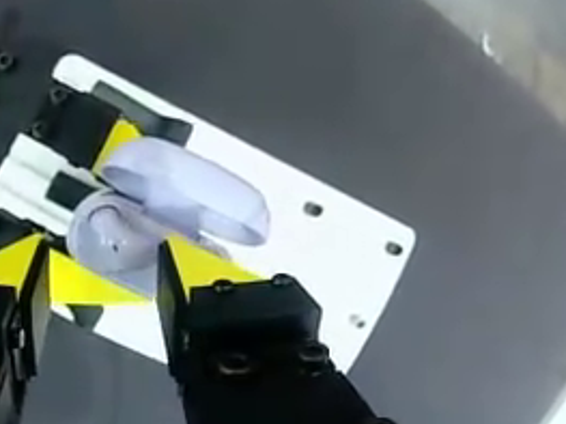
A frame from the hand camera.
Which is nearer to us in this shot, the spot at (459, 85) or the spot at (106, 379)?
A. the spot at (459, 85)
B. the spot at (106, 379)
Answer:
B
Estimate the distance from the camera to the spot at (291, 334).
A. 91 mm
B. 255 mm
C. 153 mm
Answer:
A
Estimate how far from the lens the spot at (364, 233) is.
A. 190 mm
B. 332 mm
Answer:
B
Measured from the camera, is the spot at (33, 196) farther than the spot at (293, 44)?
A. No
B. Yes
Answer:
A
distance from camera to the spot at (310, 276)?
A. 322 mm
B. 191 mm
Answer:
A
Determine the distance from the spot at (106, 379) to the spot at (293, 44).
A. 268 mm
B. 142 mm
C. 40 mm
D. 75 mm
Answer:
A
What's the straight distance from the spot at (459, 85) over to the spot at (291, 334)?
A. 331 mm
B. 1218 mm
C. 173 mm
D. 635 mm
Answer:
A
